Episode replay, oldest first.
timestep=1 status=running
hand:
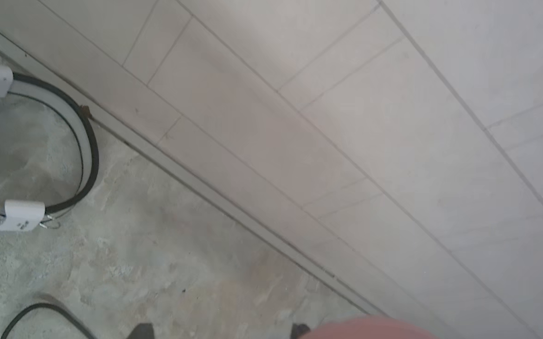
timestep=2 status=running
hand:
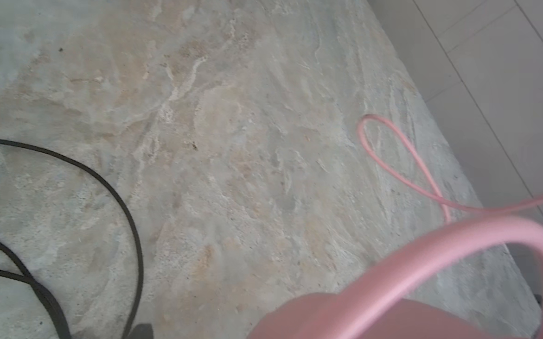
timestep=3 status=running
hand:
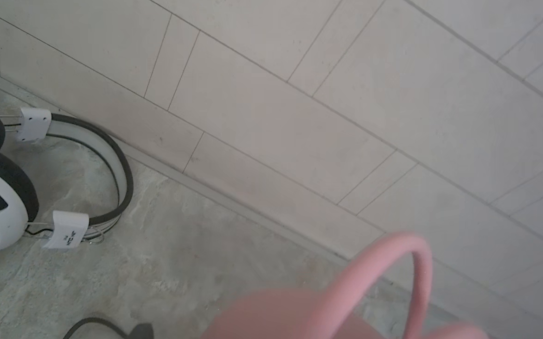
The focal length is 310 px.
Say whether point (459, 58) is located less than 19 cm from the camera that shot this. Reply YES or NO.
NO.
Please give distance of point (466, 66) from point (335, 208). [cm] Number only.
24.8
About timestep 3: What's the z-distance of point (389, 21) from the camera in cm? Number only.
35.0
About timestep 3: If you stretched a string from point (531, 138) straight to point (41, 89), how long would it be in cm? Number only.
65.5
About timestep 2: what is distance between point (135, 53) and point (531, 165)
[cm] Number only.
71.2
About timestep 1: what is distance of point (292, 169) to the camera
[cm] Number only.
46.5
